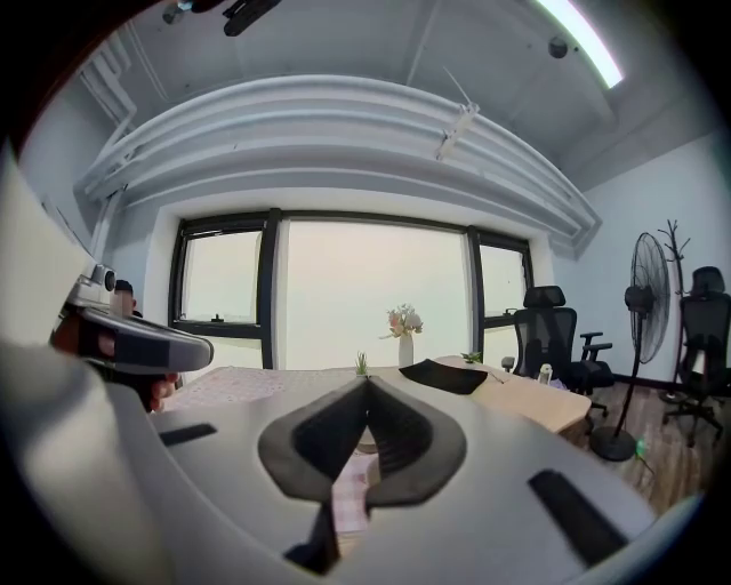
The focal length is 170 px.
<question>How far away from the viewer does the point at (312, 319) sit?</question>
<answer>1.21 m</answer>
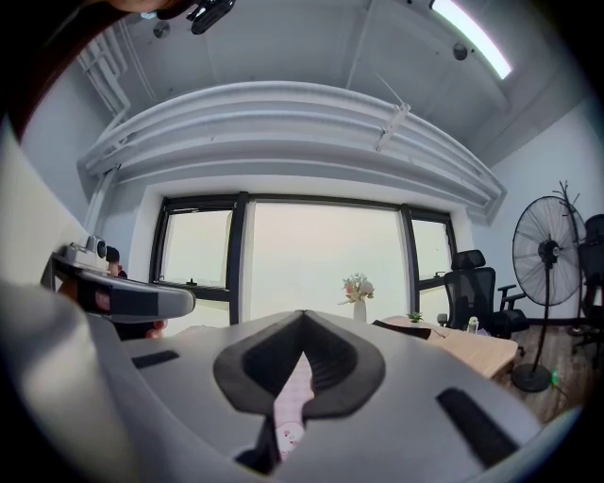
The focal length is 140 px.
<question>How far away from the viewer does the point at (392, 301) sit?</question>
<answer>1.24 m</answer>
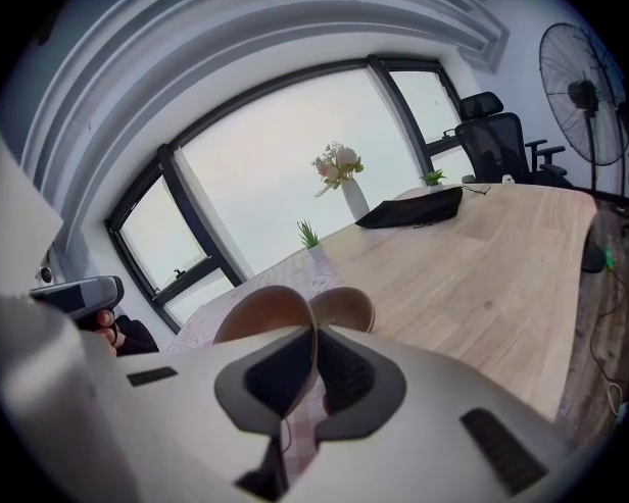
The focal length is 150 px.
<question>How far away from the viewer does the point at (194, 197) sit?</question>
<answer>0.86 m</answer>
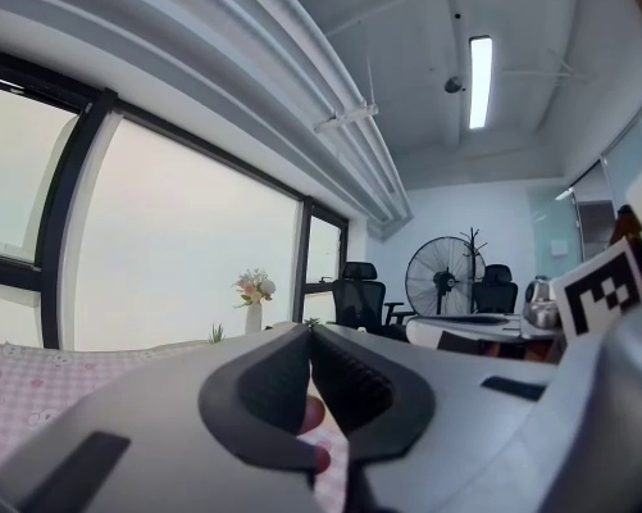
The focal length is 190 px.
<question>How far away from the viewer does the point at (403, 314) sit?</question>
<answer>1.81 m</answer>
